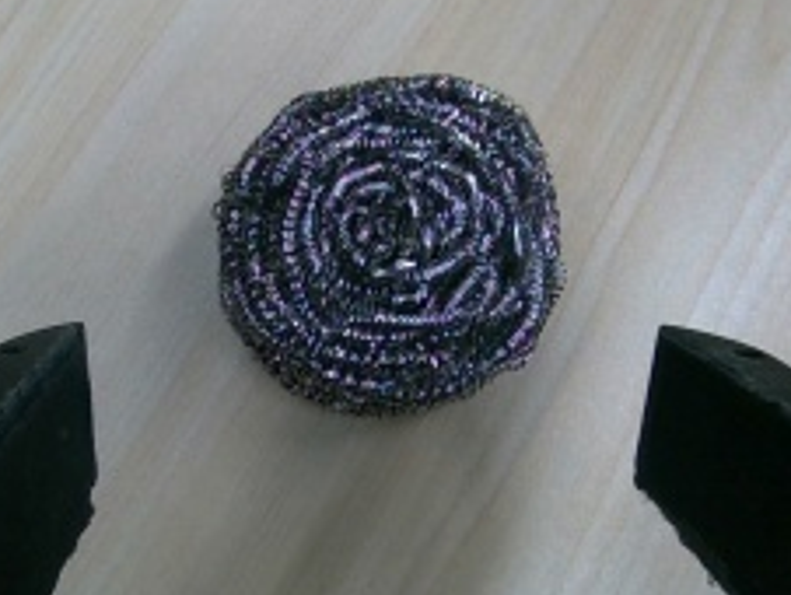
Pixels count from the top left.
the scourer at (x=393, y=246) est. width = 5.4 centimeters
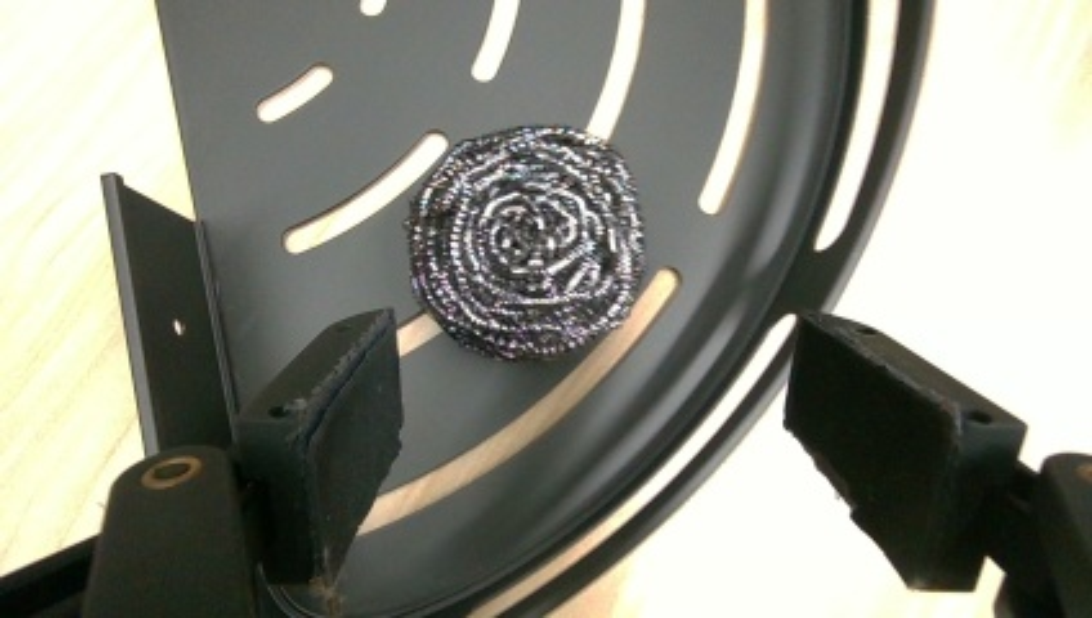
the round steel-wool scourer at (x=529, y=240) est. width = 5.4 centimeters
